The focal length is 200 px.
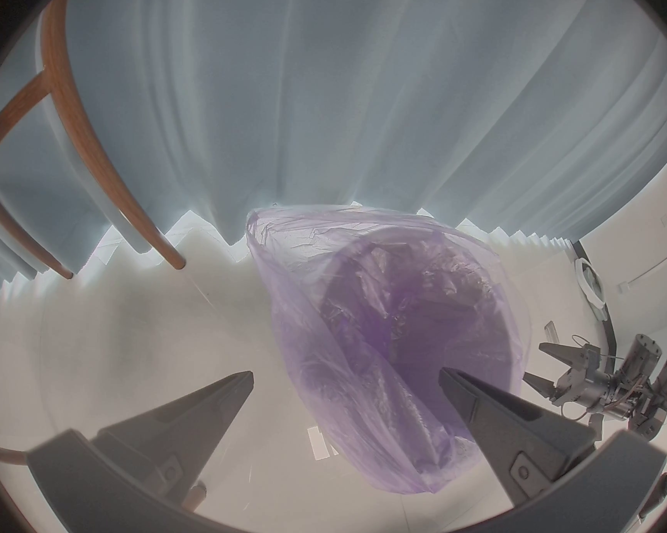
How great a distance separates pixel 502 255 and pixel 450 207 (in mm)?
369

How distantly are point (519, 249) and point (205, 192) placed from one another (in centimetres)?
112.8

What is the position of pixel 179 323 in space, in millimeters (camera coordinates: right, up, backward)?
(-301, -107, -325)

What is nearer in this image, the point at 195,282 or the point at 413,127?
the point at 413,127

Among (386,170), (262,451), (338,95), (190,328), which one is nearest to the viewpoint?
(338,95)

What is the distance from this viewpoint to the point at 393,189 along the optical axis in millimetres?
421

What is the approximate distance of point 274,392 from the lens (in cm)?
31.1

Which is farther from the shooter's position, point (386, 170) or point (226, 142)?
point (386, 170)

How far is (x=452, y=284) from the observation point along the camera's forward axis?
0.211 meters

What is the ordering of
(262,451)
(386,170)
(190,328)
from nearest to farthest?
(262,451), (190,328), (386,170)

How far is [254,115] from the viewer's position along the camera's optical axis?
0.792 ft

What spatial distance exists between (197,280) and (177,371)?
0.604 ft

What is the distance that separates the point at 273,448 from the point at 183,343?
0.253 metres

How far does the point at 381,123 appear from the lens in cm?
30.4

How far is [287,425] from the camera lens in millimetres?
290

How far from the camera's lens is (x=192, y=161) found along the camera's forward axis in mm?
253

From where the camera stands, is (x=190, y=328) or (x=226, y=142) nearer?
(x=226, y=142)

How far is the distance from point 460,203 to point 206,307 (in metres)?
0.678

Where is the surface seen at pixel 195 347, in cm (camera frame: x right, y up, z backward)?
(-26.0, -14.7, -31.3)

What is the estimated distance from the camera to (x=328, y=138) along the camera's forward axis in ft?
0.847

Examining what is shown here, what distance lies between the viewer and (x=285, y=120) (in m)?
0.278

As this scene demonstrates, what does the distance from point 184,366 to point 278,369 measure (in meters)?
0.179

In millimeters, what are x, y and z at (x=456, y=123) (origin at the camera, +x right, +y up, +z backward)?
(197, 237, -251)
